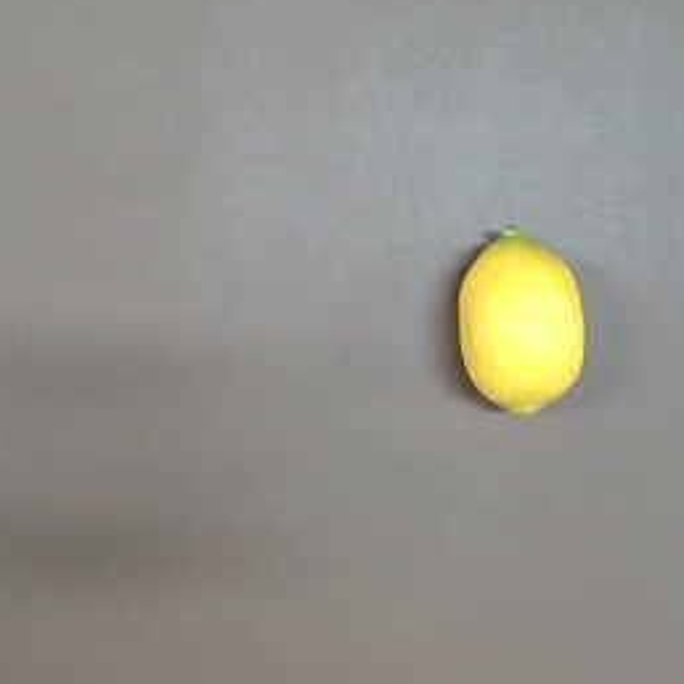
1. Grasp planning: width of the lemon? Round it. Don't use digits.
six centimetres
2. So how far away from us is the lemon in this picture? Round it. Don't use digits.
forty-nine centimetres
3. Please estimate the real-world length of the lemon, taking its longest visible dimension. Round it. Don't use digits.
nine centimetres
